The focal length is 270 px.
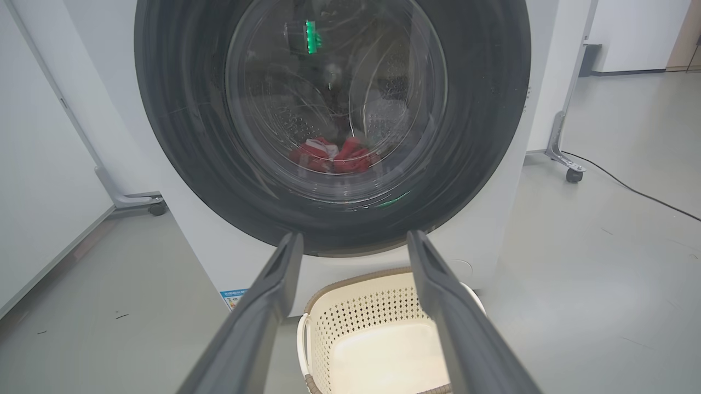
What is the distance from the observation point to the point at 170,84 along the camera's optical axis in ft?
0.945

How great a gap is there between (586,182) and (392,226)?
0.953m

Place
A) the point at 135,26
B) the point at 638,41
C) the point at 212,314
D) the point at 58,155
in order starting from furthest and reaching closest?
the point at 638,41, the point at 58,155, the point at 212,314, the point at 135,26

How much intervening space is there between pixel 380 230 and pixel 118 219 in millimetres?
1139

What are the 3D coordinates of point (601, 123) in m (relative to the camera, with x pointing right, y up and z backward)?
(1.372, 0.386, -1.406)

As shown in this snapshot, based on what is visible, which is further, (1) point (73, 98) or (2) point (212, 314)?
(1) point (73, 98)

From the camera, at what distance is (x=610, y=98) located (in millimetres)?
1804

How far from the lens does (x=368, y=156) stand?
47.3 cm

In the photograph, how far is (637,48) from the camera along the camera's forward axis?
2.266m

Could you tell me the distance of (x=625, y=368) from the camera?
42.9cm

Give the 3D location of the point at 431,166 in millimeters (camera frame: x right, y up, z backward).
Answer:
(117, 39, -384)

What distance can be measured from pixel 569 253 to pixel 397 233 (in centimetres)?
56.1

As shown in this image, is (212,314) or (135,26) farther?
(212,314)

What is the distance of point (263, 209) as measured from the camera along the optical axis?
15.32 inches

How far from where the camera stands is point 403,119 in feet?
1.355

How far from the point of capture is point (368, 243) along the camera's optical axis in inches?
16.33

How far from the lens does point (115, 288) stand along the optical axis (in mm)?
722

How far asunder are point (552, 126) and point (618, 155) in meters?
0.390

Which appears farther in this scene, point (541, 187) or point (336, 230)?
point (541, 187)

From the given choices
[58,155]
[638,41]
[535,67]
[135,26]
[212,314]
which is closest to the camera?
[135,26]

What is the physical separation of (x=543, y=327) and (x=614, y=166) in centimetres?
92.3

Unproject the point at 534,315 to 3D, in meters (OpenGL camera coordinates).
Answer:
(0.376, -0.246, -0.535)

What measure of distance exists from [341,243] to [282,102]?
235 mm
